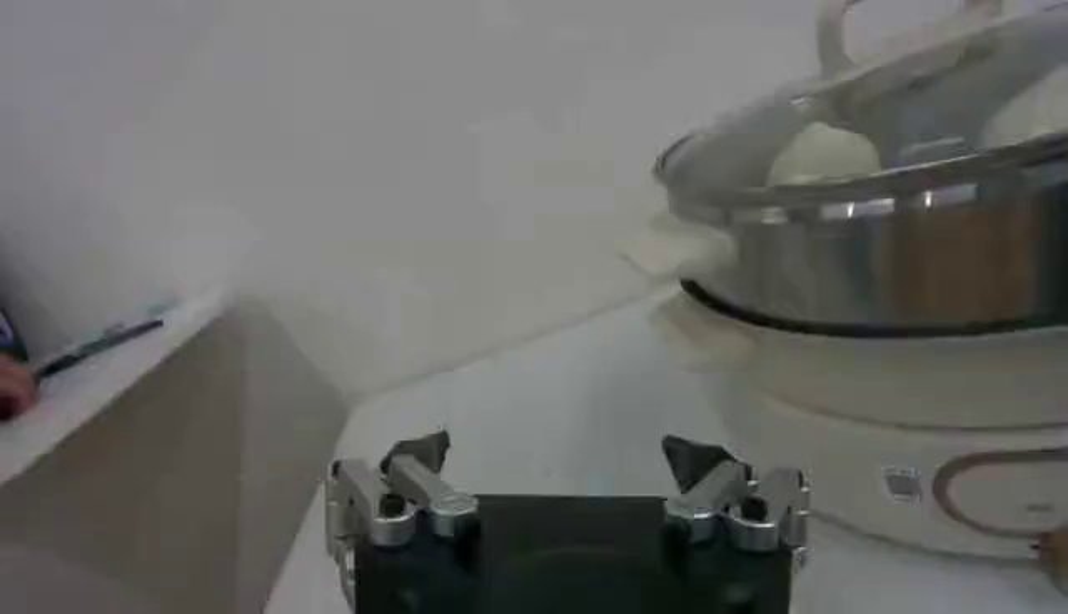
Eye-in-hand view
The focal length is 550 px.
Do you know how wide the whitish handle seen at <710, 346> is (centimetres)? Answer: 3.3 centimetres
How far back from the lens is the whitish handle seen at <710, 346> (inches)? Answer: 12.2 inches
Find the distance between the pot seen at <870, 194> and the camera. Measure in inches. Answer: 8.2 inches
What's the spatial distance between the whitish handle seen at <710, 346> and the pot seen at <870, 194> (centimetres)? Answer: 12.5 centimetres
